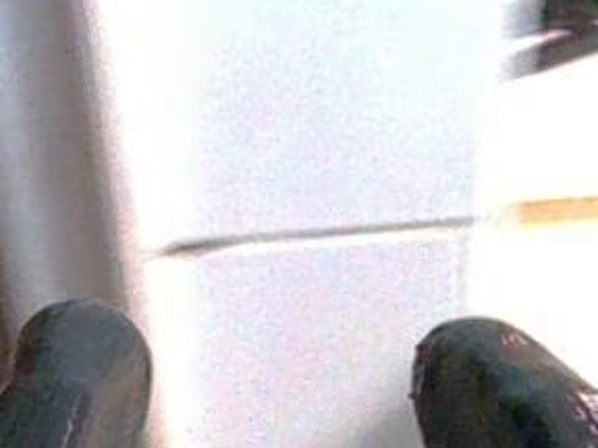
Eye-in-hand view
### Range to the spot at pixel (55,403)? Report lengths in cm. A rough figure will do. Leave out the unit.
7

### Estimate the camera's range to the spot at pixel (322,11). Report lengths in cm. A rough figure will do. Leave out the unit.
27

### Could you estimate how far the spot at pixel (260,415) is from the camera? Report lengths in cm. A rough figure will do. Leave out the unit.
33

